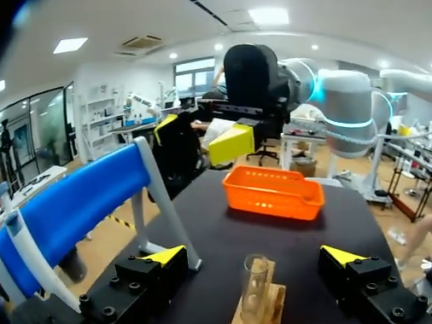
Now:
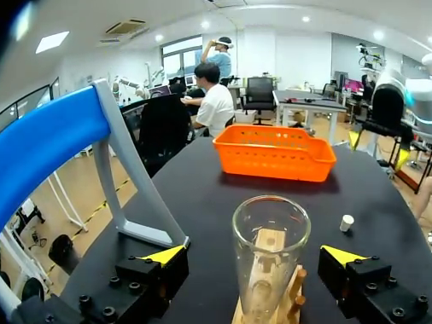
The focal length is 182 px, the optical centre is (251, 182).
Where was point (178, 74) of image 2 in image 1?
[188, 92]
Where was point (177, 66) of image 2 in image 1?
[188, 85]
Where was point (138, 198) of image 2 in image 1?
[156, 222]
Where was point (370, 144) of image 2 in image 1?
[370, 174]
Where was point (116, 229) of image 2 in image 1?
[138, 248]
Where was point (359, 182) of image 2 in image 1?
[345, 219]
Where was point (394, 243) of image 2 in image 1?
hidden
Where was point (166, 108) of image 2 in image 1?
[179, 136]
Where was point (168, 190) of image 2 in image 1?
[183, 219]
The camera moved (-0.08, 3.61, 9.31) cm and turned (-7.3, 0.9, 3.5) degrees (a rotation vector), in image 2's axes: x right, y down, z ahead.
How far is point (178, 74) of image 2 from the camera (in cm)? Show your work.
In image 1: (188, 92)
Lens distortion: too large to triangulate
Depth by eye ≈ 477.8 cm
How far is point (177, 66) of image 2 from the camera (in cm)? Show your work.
In image 1: (188, 85)
Lens distortion: too large to triangulate
Depth by eye ≈ 461.8 cm
